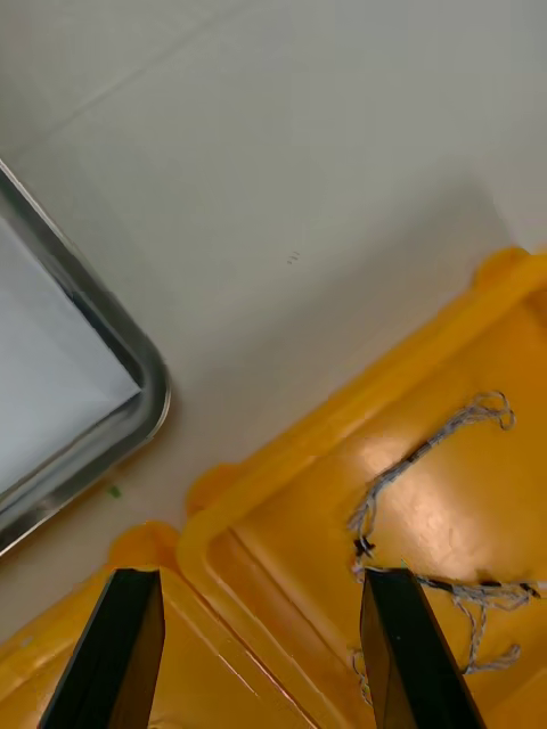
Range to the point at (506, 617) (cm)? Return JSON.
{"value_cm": 35.3}

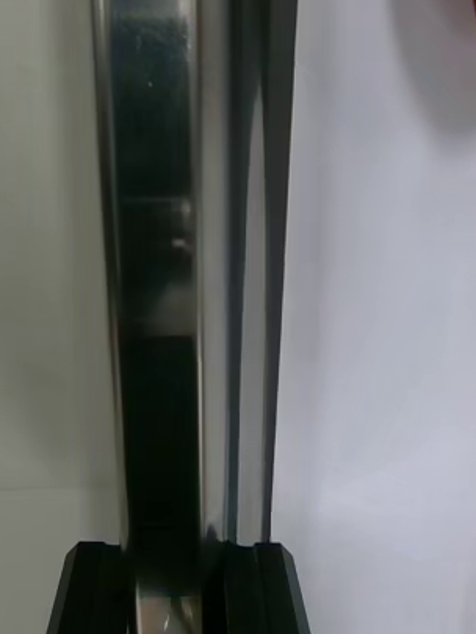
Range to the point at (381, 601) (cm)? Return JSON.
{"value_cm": 13.2}

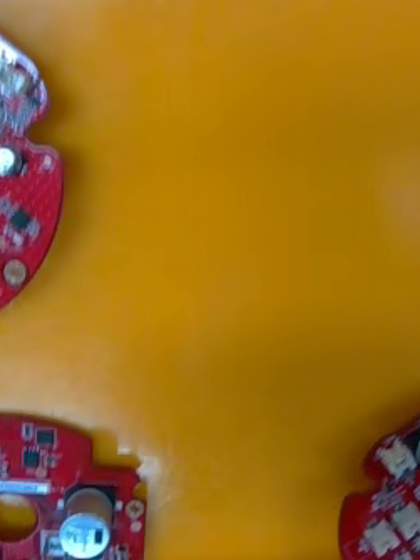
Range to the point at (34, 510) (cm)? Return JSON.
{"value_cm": 22.0}

